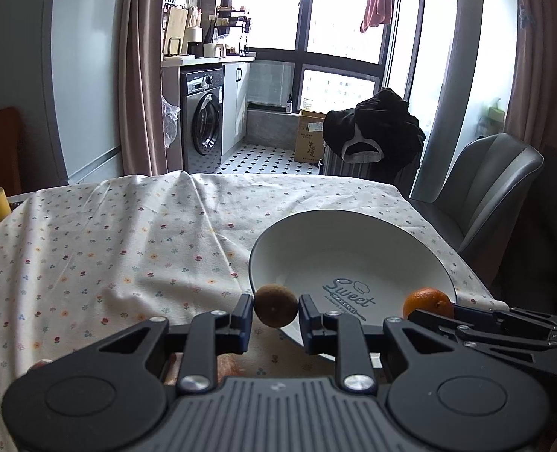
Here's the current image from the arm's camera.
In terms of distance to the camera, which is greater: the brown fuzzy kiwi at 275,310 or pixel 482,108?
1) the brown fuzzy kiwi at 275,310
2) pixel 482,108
2
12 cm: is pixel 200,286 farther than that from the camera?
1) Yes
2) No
1
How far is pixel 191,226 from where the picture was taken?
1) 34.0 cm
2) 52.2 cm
1
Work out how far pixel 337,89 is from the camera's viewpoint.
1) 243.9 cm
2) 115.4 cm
1
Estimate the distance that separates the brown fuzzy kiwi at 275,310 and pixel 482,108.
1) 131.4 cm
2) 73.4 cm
1
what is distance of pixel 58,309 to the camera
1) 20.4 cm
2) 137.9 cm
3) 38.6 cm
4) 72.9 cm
1
